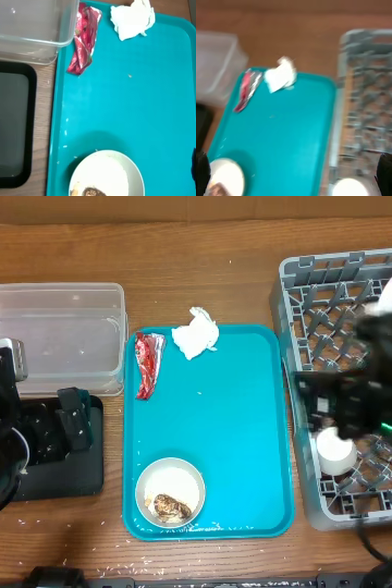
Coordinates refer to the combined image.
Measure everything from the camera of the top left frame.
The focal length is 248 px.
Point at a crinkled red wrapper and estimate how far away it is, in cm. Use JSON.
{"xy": [84, 38], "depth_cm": 45.9}
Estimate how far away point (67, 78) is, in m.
0.445
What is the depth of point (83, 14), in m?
0.463
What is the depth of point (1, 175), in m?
0.379
